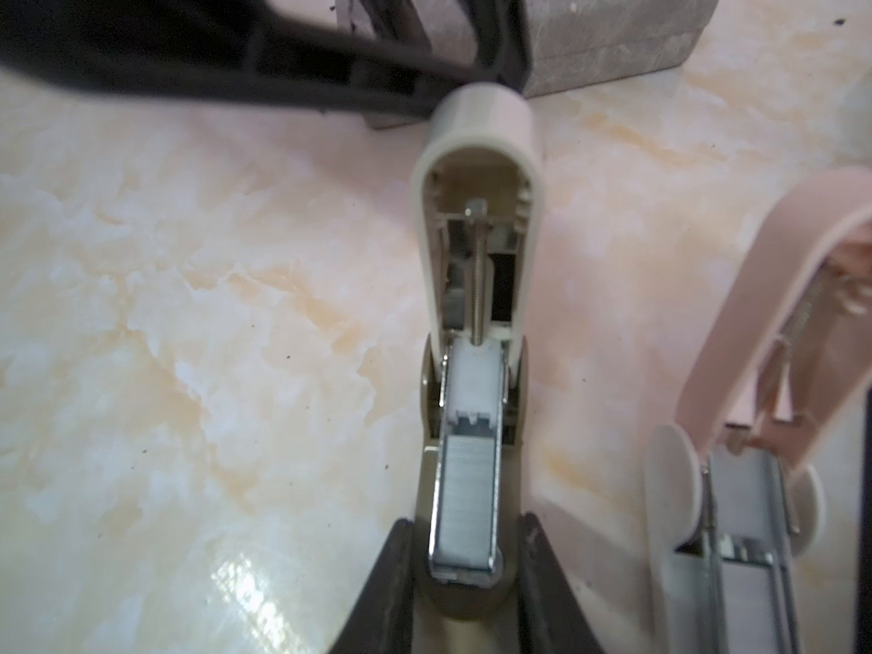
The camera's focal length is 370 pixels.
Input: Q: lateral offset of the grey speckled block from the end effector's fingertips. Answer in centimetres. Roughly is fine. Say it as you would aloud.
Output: right by six centimetres
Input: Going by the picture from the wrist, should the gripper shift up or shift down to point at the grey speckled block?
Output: up
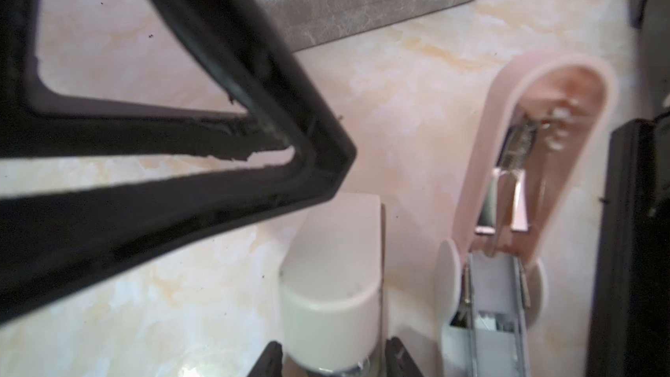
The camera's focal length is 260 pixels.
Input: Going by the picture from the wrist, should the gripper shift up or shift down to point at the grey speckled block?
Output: up
